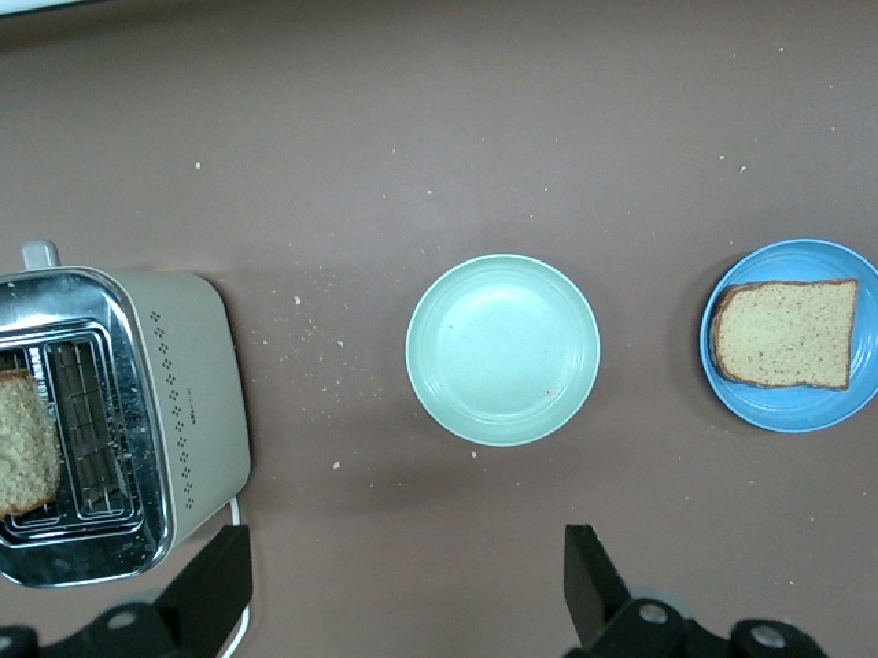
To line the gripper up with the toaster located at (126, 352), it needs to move 23.0 centimetres to the left.
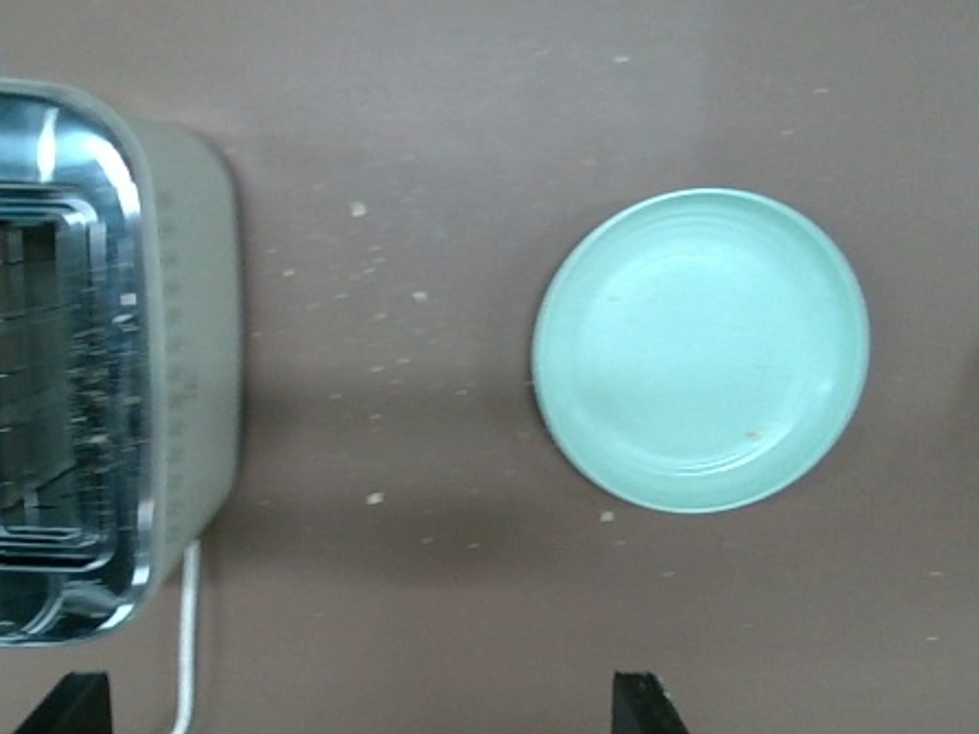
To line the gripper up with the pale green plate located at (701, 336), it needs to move 18.6 centimetres to the right.
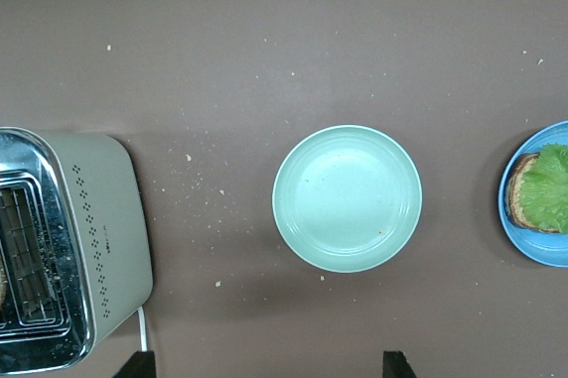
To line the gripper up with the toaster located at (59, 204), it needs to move 21.6 centimetres to the left.
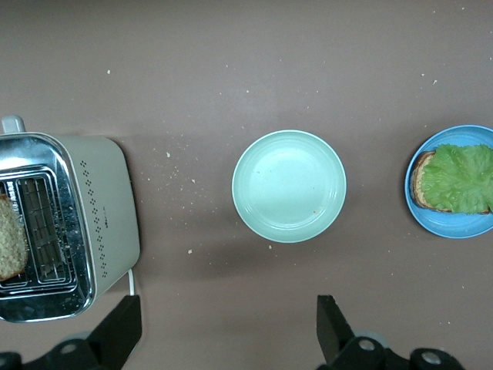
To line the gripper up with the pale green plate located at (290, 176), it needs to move 8.3 centimetres to the right.
